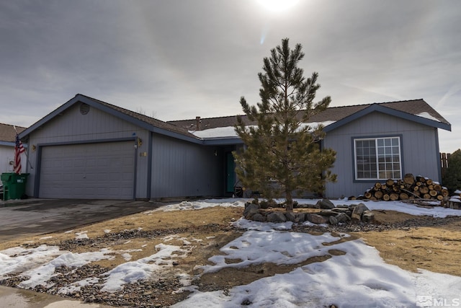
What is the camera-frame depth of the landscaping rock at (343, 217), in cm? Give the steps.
Edge pixels: (335, 217), (349, 217)
Real size across the line of sight ≈ 30.8 cm
Size in pixels = 349 − 335 = 14 px
Focal length ≈ 280 px
Distance from the camera = focal length × real size / size in pixels = 280 × 30.8 / 14 = 616.0 cm
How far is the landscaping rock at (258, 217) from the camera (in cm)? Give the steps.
Edge pixels: (251, 216), (265, 218)
Real size across the line of sight ≈ 31.3 cm
Size in pixels = √((265 − 251)² + (218 − 216)²) = 14 px
Distance from the camera = focal length × real size / size in pixels = 280 × 31.3 / 14 = 626.0 cm
